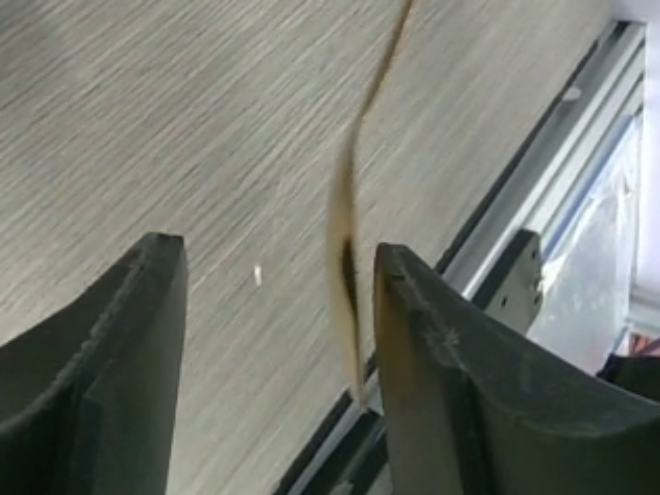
- Check the photo: how much farther is pixel 38,239 than pixel 468,404? Report lengths in metres. Roughly is fine.
- Approximately 0.13 meters
- Looking at this photo, what's the depth of pixel 247,170? Report lengths in metres. Roughly is fine.
- Approximately 0.26 meters
- How far is pixel 172,362 from where the picture was taken? Report lengths in metres. Roughly is fine.
- Approximately 0.12 meters
- What's the depth to pixel 448,5? Report lengths in metres. Roughly is fine.
- Approximately 0.34 meters
- which is nearer, pixel 65,299 or pixel 558,301
- Pixel 65,299
- How far is pixel 468,404 away from pixel 172,362? Report lengths in metres. Roughly is fine.
- Approximately 0.06 meters
- If I drew a straight line from pixel 247,170 to pixel 65,299, how long would it be? Report lengths in metres. Roughly is fine.
- Approximately 0.07 meters
